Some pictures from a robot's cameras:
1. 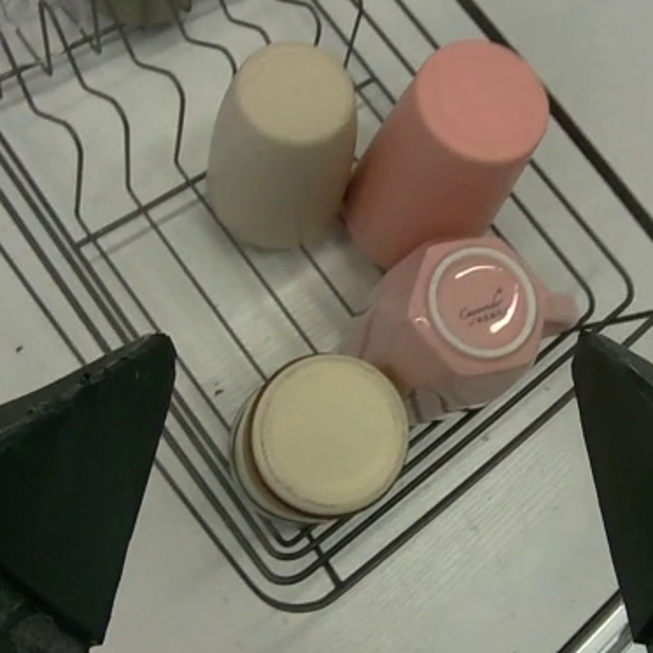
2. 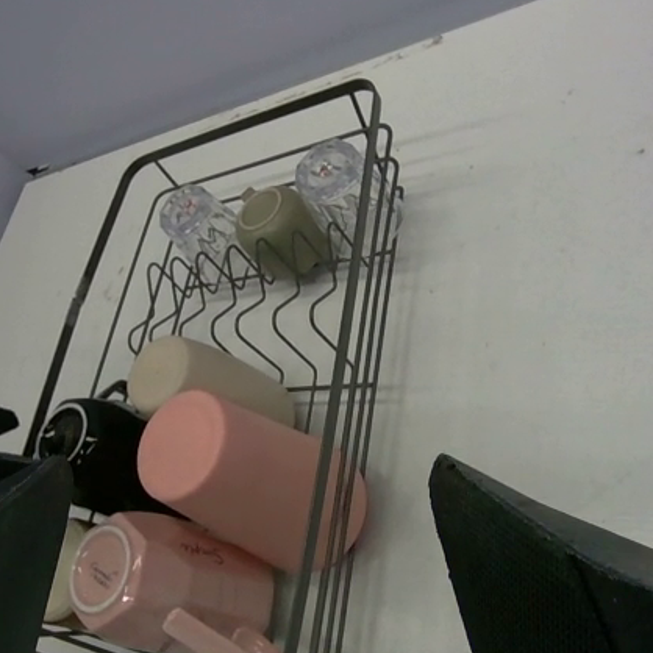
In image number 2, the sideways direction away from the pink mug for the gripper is right.
